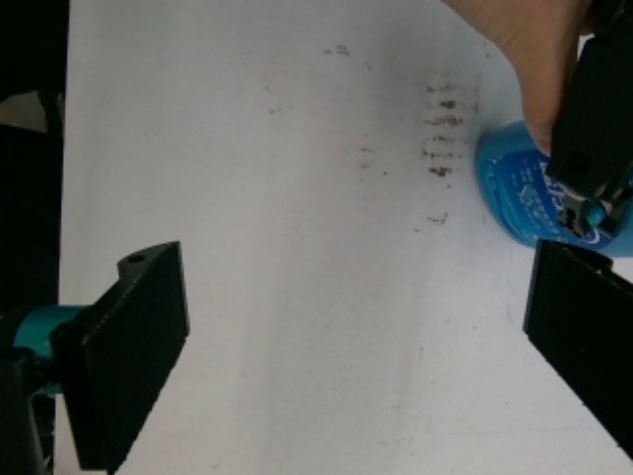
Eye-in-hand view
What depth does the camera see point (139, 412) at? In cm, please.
7.6 cm
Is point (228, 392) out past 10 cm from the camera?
Yes
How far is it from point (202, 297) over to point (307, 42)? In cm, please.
17.6 cm
